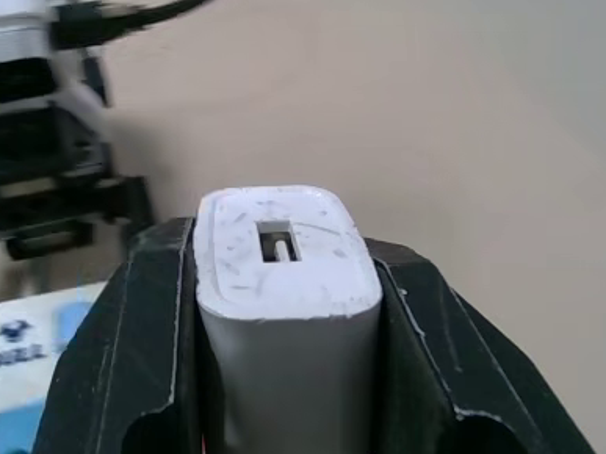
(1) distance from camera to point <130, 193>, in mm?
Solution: I'd say 241 millimeters.
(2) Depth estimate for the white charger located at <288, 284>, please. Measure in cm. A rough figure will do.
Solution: 7 centimeters or so.
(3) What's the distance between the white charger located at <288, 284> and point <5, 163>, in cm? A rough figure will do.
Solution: About 19 centimeters apart.
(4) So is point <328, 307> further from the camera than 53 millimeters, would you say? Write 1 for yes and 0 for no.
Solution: 1
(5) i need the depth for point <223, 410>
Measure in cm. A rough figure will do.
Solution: About 7 centimeters from the camera.
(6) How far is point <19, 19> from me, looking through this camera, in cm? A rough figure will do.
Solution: Point <19, 19> sits about 18 centimeters away.
